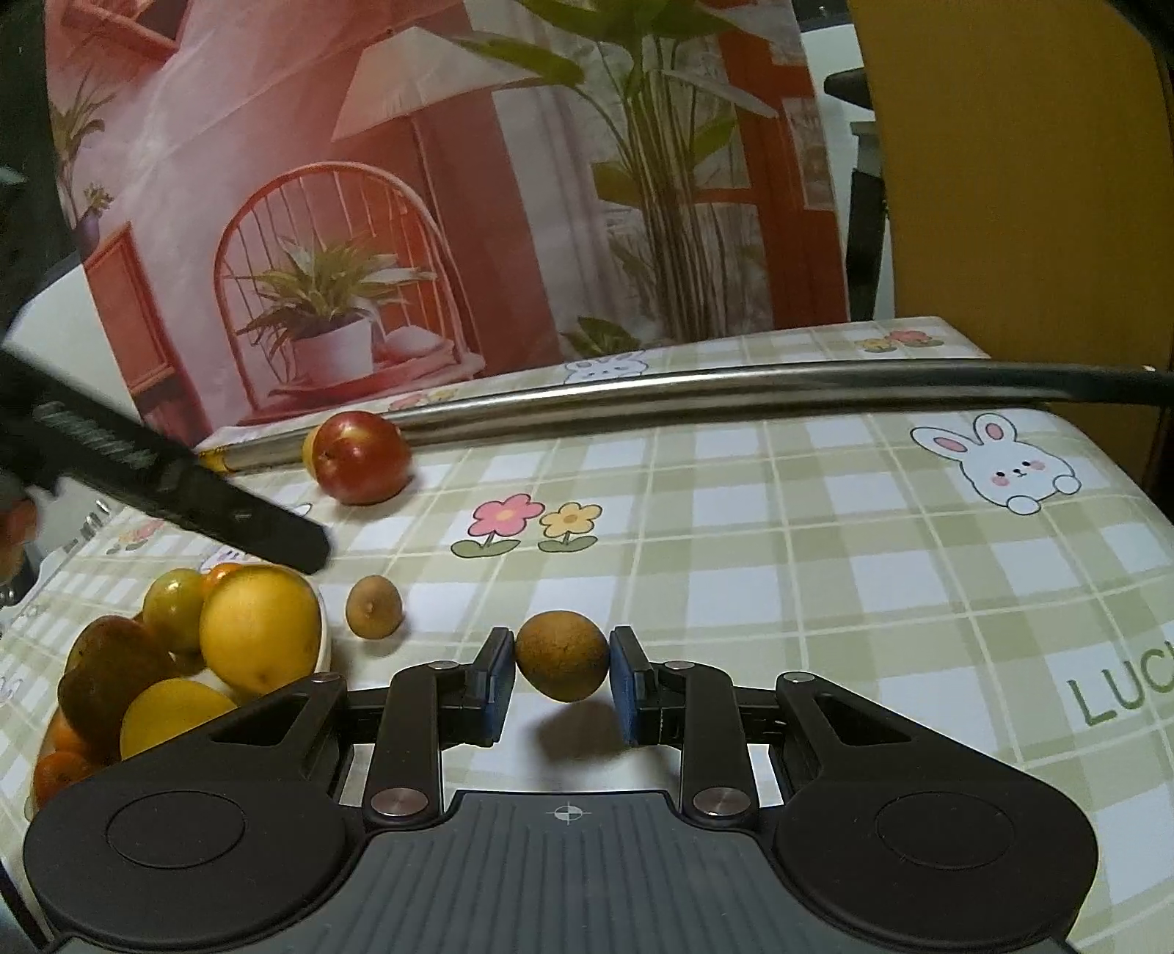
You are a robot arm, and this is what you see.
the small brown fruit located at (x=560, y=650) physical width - 2.6cm.
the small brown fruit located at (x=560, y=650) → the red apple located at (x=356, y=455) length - 24.5cm.
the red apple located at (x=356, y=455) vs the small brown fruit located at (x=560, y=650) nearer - The small brown fruit.
